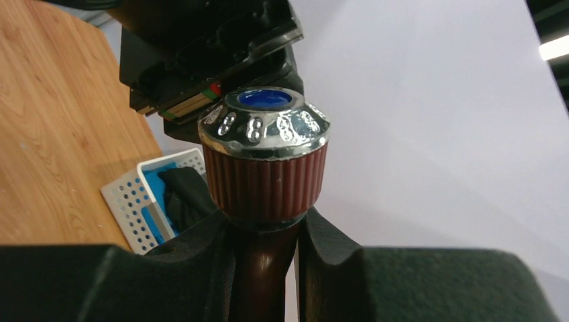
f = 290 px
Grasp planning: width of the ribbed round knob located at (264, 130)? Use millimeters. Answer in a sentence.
To fit around the ribbed round knob located at (264, 130), the fingers should spread 34 mm.
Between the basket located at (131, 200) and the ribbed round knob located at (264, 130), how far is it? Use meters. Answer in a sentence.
From the ribbed round knob located at (264, 130) to the basket located at (131, 200) it is 0.452 m.
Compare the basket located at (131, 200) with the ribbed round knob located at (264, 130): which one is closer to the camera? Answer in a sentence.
Between the ribbed round knob located at (264, 130) and the basket located at (131, 200), the nearer to the camera turns out to be the ribbed round knob.
